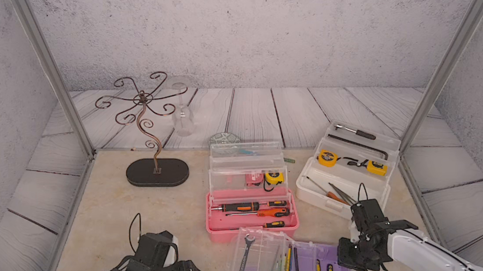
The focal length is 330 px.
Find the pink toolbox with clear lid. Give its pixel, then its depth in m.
(248, 188), 1.029 m
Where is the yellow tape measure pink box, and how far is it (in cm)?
(279, 178), 102.8 cm
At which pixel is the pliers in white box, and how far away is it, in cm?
(350, 200), 107.4 cm
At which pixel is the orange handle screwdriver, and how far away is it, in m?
(265, 212), 1.037 m
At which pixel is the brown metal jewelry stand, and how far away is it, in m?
(154, 172), 1.144 m
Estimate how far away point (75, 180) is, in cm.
119.4
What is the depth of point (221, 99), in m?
1.112
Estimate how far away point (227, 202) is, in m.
1.039
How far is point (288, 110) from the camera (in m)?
1.146
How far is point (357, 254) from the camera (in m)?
0.775
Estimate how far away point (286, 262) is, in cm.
85.7
